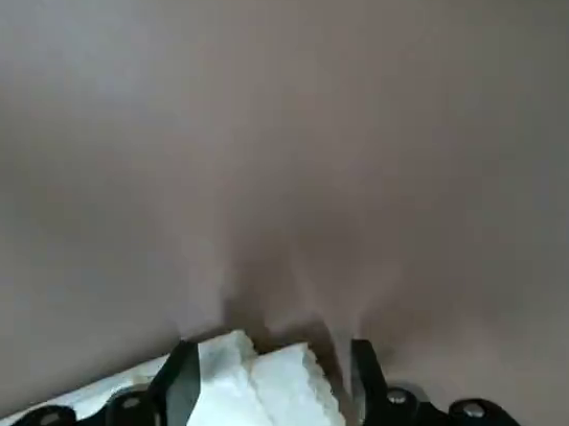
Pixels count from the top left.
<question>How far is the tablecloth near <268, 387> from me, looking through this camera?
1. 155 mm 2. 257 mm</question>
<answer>1. 155 mm</answer>
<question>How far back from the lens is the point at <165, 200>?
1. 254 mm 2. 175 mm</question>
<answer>2. 175 mm</answer>
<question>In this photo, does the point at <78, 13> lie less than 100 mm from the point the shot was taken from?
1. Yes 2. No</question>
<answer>2. No</answer>
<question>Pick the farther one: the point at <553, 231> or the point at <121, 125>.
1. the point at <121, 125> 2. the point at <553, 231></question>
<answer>1. the point at <121, 125></answer>
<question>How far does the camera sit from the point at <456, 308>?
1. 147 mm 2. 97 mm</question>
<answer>1. 147 mm</answer>
